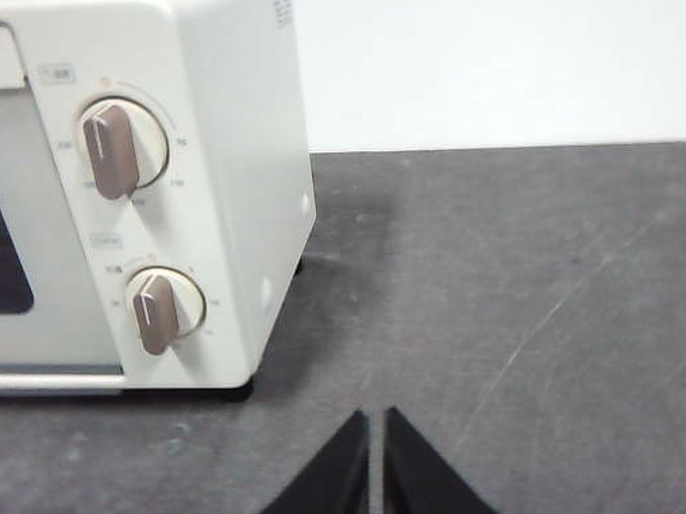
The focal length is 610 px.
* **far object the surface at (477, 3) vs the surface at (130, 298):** The surface at (477, 3)
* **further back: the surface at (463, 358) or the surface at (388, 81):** The surface at (388, 81)
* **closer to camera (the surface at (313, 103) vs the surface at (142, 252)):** The surface at (142, 252)
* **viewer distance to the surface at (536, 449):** 285 mm
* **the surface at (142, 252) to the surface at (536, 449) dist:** 204 mm
